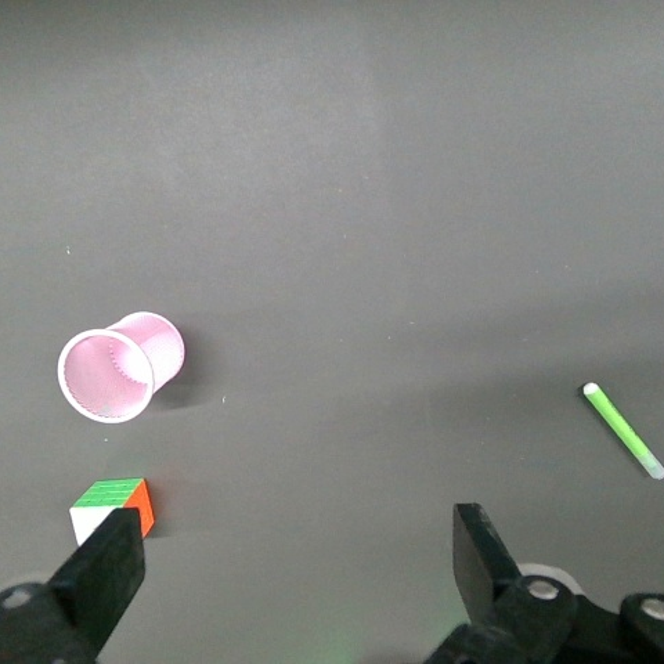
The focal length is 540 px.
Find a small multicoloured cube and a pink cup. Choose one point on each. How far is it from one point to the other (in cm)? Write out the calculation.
Small multicoloured cube: at (109, 494), depth: about 59.3 cm
Pink cup: at (112, 370), depth: about 56.0 cm
Offset across the image: about 14.1 cm
Depth offset = 59.3 - 56.0 = 3.3 cm
Distance = sqrt(offset across the image^2 + depth offset^2) = sqrt(14.1^2 + 3.3^2) = 14.5 cm
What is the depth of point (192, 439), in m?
0.603
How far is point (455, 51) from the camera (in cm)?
48.9
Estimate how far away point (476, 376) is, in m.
0.562
